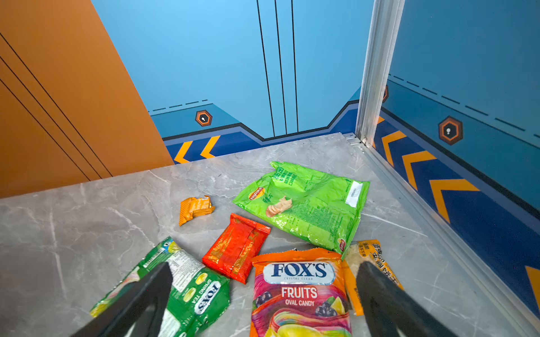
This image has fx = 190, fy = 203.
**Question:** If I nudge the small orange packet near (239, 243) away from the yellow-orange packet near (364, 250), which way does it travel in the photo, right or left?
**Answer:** left

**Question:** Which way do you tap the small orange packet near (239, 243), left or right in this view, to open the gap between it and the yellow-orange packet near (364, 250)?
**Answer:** left

